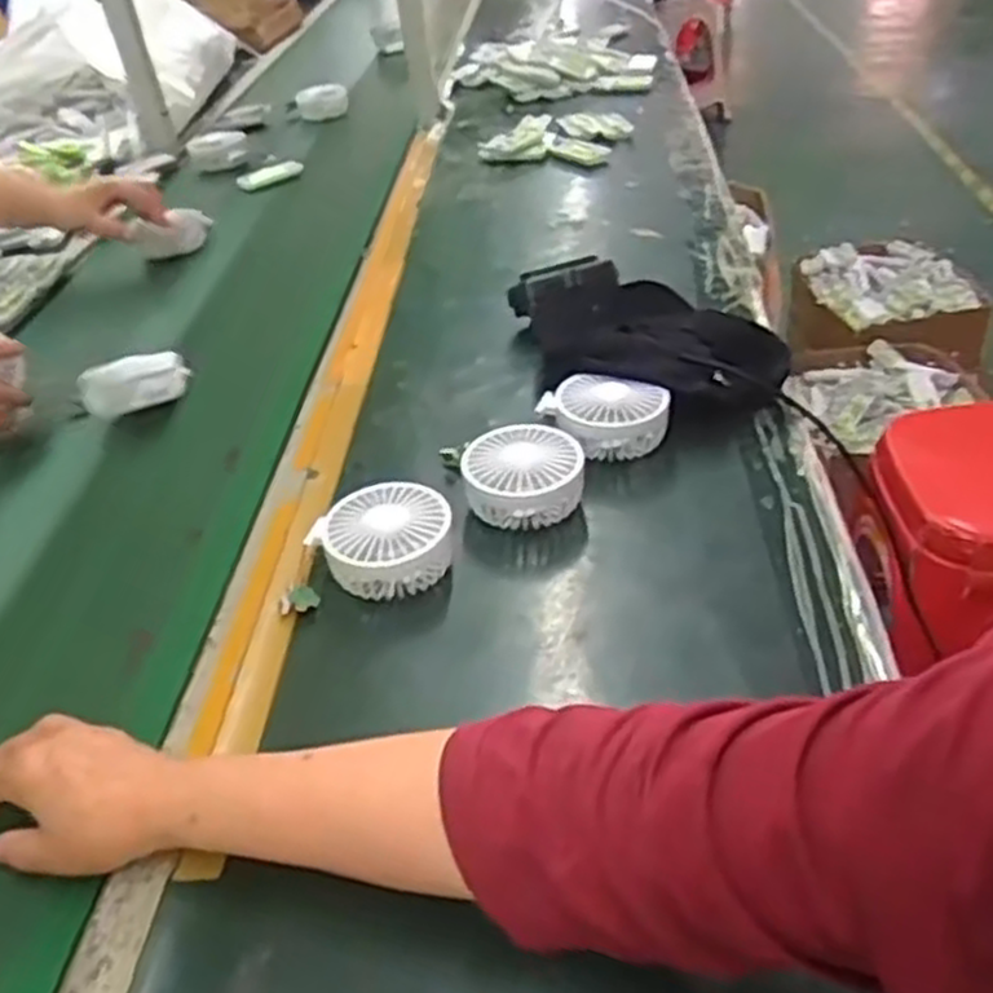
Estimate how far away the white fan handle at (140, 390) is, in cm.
87.5
